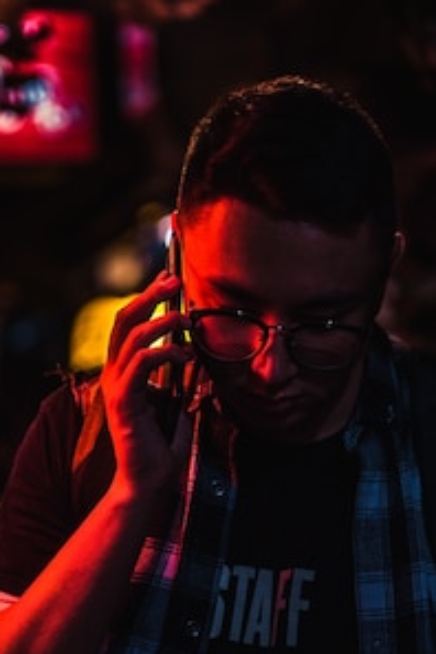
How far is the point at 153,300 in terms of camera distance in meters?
3.91

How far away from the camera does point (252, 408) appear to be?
3934 millimetres

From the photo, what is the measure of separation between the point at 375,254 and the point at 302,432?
1.26 ft

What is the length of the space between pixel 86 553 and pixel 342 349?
651 mm

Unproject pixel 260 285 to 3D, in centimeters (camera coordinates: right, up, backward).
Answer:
(8, 8, -389)

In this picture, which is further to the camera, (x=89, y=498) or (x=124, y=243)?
(x=124, y=243)

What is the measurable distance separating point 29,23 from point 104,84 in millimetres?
4033

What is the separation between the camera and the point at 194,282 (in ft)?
13.1

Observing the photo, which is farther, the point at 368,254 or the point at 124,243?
the point at 124,243

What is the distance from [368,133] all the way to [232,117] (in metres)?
0.28

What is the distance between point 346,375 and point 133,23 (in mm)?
9018

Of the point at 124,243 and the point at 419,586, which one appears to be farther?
the point at 124,243

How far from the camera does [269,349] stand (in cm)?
385

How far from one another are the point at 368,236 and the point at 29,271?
14327mm

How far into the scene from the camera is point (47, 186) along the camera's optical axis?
1820cm

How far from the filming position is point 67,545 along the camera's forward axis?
3774mm

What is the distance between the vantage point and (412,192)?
1049 centimetres

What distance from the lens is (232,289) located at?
12.8ft

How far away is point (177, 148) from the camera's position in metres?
14.7

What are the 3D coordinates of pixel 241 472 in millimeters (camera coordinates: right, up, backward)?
(47, -294, -4025)

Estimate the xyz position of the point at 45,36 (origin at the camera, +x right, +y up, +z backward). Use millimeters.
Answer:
(-737, 1235, -8534)
